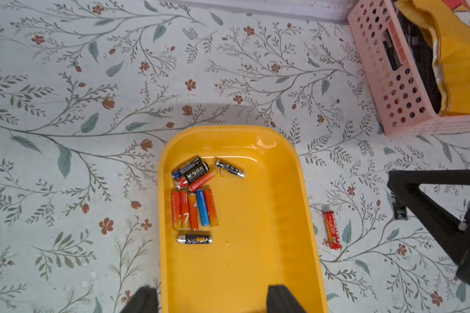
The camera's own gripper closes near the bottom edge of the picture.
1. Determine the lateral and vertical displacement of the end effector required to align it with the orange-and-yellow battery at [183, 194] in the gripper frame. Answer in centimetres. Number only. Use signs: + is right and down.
(-4.5, 7.8)
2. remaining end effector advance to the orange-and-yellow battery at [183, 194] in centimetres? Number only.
18.6
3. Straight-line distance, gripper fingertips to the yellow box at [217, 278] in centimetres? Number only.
20.5
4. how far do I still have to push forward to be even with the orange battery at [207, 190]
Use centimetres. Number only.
19.6
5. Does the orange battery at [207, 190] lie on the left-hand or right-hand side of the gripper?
left
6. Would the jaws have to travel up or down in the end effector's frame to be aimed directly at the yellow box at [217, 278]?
down
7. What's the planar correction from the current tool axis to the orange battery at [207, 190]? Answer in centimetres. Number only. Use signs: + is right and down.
(-1.6, 8.0)
